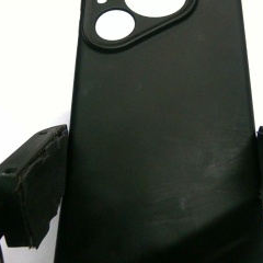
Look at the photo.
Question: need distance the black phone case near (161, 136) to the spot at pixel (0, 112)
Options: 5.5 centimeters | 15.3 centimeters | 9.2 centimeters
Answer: 15.3 centimeters

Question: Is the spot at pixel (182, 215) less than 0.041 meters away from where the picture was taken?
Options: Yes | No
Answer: No

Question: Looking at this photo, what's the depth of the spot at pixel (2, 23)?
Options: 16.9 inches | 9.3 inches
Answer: 9.3 inches

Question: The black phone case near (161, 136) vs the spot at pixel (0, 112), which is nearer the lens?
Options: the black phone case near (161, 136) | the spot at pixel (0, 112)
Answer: the black phone case near (161, 136)

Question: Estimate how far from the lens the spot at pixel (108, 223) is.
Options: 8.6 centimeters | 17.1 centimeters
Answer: 8.6 centimeters

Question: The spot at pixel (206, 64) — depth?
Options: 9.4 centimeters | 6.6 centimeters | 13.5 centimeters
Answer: 9.4 centimeters

